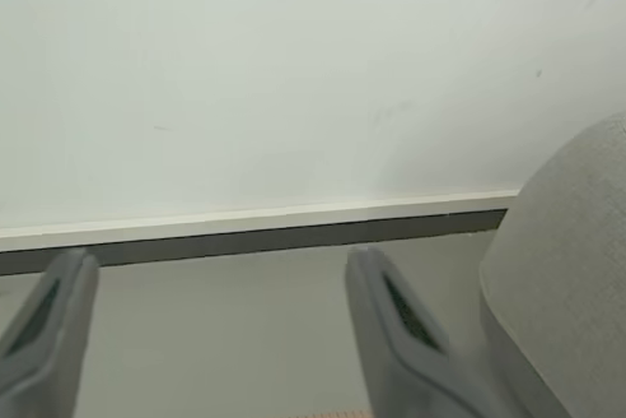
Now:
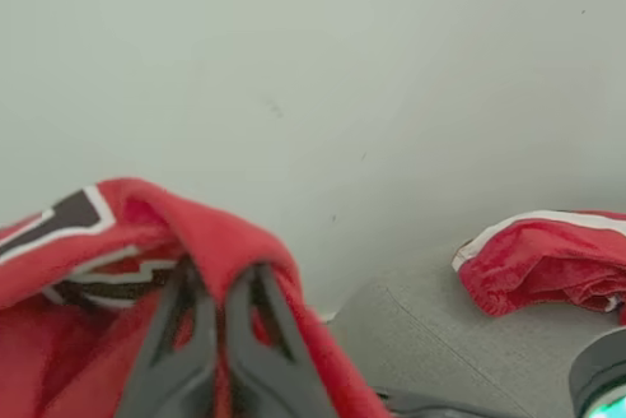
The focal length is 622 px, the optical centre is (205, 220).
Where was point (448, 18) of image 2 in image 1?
out of view
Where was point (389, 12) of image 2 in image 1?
out of view
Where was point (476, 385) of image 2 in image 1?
out of view
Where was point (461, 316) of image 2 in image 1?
out of view
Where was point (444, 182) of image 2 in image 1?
out of view
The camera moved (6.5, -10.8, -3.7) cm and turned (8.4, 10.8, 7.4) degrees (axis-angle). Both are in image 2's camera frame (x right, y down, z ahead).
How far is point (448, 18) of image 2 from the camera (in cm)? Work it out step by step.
Match in image 1: out of view, so can't triangulate
Estimated depth ~ 82.9 cm
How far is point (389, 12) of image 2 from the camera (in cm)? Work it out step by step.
Match in image 1: out of view, so can't triangulate
Estimated depth ~ 77.7 cm
